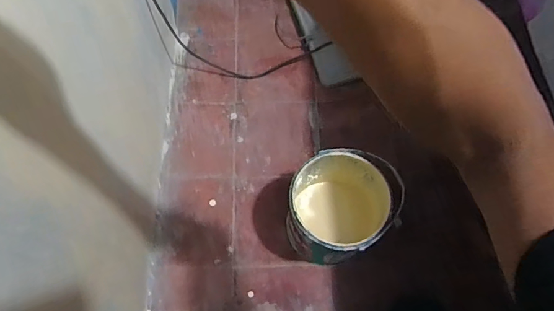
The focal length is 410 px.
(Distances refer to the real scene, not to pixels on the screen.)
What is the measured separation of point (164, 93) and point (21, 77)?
0.59 meters

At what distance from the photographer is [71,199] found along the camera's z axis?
20.46 inches

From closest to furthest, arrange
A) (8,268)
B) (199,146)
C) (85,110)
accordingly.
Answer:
(8,268) → (85,110) → (199,146)

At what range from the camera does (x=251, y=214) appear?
90.8 centimetres

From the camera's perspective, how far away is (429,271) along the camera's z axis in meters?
0.87

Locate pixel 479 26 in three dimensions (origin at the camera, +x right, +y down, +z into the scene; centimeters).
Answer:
(10.6, -6.7, 21.5)

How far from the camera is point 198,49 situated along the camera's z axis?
1078 mm

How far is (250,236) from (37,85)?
54.6 cm

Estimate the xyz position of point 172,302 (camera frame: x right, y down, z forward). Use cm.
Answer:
(-21.0, 29.5, 83.1)

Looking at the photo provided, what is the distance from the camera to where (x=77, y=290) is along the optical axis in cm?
51.9

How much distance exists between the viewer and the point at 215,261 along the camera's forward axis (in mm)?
862

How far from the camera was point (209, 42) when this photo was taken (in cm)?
109.2

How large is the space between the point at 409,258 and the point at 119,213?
0.60 metres

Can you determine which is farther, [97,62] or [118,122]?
[118,122]

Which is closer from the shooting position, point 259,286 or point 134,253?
point 134,253

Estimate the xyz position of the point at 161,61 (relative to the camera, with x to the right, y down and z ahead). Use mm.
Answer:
(-277, -227, 991)

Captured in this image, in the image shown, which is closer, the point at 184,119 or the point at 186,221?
the point at 186,221

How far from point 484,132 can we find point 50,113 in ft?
1.49

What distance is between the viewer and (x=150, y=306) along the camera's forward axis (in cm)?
82.2

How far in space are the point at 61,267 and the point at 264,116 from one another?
0.61 metres

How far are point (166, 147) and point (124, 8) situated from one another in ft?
1.10

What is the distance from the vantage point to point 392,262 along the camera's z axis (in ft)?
2.94

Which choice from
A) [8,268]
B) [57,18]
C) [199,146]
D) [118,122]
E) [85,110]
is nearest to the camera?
[8,268]
